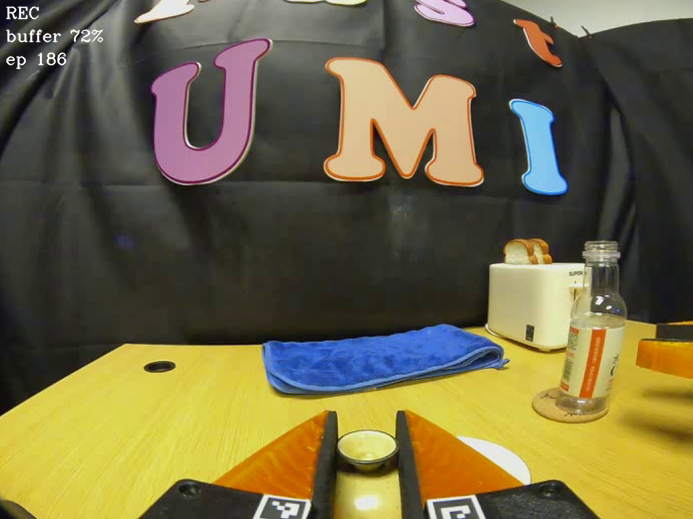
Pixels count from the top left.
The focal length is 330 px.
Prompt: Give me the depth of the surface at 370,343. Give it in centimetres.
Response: 50.9cm, roughly.

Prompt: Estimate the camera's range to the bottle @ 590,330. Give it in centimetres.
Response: 23.1cm, roughly.

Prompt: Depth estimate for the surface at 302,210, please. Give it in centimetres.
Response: I'd estimate 59.6cm.

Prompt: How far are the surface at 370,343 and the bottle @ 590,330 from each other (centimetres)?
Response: That's roughly 34.6cm.

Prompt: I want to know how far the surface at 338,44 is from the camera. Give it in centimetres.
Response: It's 57.6cm away.

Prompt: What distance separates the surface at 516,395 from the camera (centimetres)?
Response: Somewhere near 31.5cm.

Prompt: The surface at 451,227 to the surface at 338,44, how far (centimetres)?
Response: The distance is about 53.6cm.

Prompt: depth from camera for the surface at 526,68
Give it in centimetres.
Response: 64.2cm or so.

